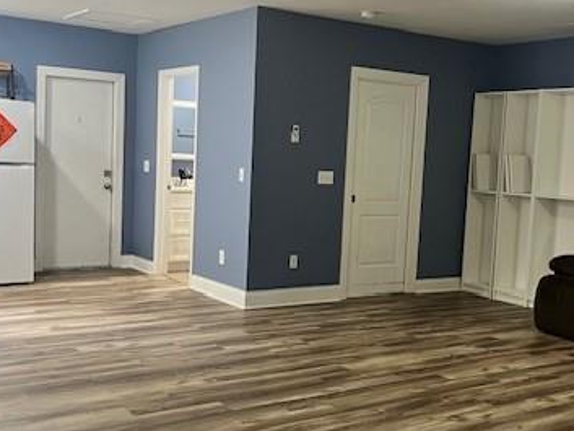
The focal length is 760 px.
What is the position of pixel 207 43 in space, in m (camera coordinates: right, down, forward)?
(-0.71, -1.55, 6.89)

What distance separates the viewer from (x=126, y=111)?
26.4ft

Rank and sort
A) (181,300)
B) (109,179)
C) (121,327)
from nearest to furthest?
1. (121,327)
2. (181,300)
3. (109,179)

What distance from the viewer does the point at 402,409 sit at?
4.02 metres

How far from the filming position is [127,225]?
8.20 metres

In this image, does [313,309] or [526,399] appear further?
[313,309]

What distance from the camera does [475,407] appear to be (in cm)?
409

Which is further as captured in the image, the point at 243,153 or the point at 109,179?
the point at 109,179

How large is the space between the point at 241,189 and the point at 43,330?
1.98 meters

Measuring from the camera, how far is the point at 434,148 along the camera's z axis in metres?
7.40

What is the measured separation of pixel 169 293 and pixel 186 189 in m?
1.42

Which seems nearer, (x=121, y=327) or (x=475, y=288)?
(x=121, y=327)

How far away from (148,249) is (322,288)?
212cm

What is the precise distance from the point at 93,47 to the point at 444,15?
3614 mm

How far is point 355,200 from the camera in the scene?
6.96 metres

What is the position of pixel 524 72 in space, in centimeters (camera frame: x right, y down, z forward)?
(231, -139, 742)

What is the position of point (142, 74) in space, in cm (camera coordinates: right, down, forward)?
(-151, -147, 800)

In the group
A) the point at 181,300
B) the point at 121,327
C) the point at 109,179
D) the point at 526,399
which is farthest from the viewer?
the point at 109,179

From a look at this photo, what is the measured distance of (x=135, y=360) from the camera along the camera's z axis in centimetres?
471

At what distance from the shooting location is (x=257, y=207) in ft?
20.7

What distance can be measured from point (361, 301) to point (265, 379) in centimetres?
256

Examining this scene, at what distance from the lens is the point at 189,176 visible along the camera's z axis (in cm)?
829

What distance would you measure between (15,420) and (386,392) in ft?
6.44
